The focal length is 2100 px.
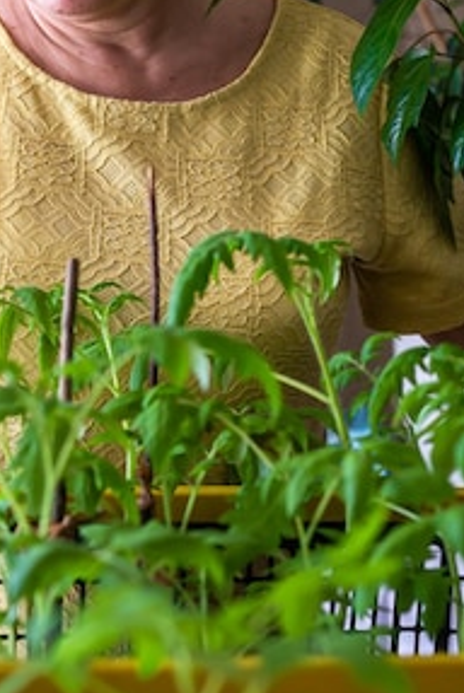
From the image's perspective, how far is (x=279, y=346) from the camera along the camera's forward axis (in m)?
1.58

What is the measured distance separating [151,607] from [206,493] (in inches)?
18.8

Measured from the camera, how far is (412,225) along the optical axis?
164 cm

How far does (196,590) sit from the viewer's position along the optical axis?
46.5 inches

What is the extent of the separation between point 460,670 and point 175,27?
92 cm

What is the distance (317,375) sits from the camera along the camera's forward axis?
64.3 inches

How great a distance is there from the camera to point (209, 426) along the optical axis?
1151 millimetres

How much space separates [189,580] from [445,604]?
14 centimetres

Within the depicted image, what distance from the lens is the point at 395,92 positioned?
4.88ft

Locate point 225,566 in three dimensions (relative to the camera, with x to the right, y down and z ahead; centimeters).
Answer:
(0, 10, 96)

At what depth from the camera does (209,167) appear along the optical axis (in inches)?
63.2

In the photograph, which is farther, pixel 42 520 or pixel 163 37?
pixel 163 37

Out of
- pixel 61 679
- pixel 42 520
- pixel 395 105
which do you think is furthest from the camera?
pixel 395 105

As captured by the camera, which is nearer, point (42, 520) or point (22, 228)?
point (42, 520)

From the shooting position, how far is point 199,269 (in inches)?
40.8

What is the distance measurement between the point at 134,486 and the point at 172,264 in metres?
0.53

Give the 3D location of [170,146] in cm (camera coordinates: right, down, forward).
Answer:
(-5, -15, 160)

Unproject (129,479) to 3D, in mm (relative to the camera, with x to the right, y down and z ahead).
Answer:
(-54, 69, 1096)

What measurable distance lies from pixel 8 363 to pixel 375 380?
0.64 feet

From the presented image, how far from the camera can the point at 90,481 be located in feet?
3.40

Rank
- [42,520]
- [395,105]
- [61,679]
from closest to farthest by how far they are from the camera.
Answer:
1. [61,679]
2. [42,520]
3. [395,105]

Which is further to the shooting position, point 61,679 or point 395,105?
point 395,105

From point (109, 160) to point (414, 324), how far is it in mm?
287
